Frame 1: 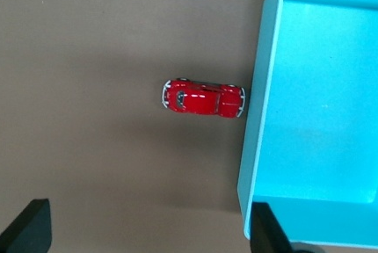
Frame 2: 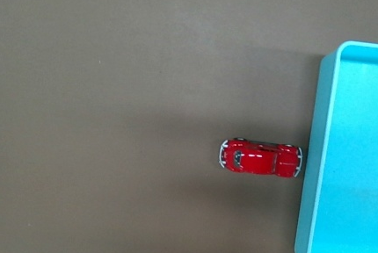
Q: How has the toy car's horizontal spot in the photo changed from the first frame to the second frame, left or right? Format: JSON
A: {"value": "right"}
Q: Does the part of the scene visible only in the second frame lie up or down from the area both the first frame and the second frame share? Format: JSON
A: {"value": "up"}
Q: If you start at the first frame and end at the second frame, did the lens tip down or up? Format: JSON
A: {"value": "up"}
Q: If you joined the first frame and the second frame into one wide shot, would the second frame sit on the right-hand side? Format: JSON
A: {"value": "no"}
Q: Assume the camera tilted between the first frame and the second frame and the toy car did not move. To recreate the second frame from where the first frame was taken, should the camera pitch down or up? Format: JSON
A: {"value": "up"}
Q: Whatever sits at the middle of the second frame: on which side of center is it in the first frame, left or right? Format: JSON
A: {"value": "left"}
